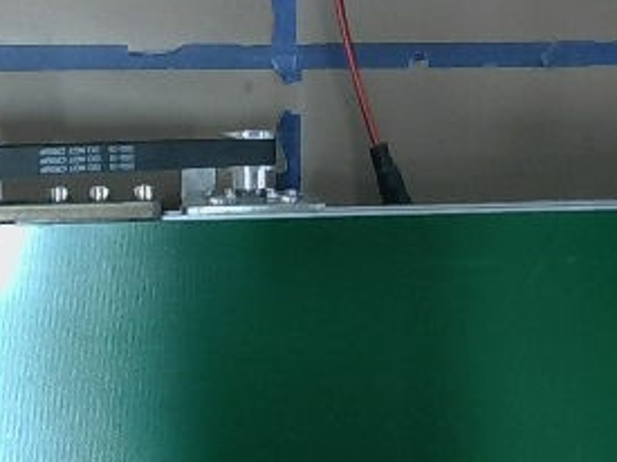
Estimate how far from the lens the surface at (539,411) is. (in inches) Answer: 14.4
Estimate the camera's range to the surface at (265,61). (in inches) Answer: 16.3
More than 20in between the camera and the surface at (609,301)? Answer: nope
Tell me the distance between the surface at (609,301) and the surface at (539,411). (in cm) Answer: 4.5
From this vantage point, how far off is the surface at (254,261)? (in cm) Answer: 35.0
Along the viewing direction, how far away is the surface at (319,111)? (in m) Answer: 0.418
